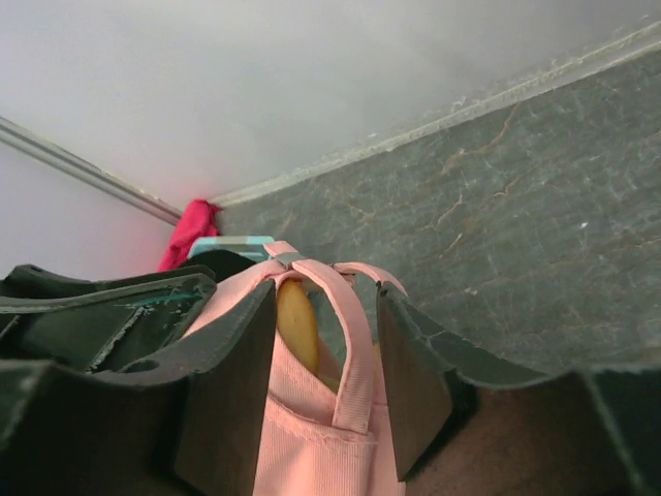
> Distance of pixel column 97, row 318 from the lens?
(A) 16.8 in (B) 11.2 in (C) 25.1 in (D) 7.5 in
D
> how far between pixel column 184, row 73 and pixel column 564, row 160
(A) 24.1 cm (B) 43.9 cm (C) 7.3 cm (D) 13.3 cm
B
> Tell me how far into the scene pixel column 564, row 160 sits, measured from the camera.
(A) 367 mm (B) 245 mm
A
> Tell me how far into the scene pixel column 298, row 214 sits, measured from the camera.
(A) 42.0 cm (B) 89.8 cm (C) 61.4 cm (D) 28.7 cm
C
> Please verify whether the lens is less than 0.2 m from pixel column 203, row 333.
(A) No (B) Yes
B
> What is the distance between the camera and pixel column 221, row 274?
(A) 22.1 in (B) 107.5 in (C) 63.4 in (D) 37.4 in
A
